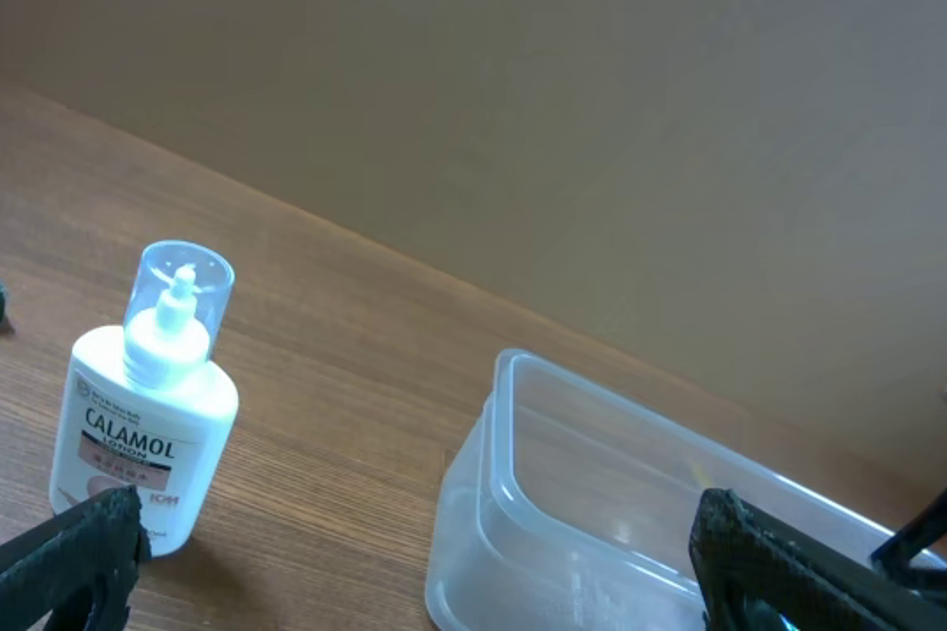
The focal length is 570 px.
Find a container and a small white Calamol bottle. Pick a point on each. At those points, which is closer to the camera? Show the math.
Container: pixel (579, 478), depth ≈ 36.7 cm
Small white Calamol bottle: pixel (150, 399), depth ≈ 19.3 cm
Depths: 19.3 < 36.7
Closer to the camera: small white Calamol bottle
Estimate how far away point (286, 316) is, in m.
0.435
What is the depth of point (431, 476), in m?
0.361
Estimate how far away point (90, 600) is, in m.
0.083
